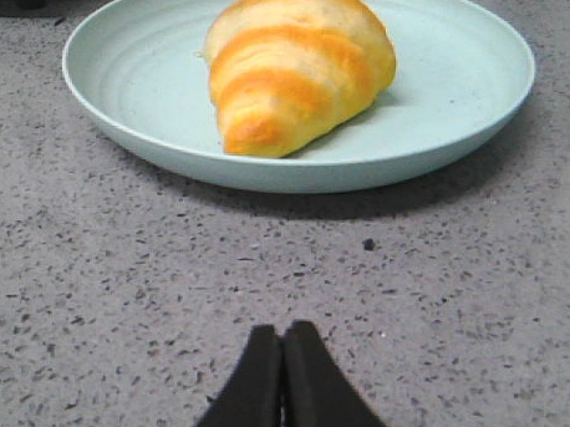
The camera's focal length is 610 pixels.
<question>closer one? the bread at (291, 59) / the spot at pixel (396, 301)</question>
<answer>spot at pixel (396, 301)</answer>
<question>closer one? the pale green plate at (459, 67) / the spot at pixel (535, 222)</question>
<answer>spot at pixel (535, 222)</answer>
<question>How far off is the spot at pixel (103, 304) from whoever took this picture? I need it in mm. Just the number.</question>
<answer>182</answer>
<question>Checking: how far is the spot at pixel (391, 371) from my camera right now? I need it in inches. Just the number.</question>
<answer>6.5</answer>
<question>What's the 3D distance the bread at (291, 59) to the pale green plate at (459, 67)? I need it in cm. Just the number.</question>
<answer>10.4</answer>
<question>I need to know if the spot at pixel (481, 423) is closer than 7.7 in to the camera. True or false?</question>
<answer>true</answer>
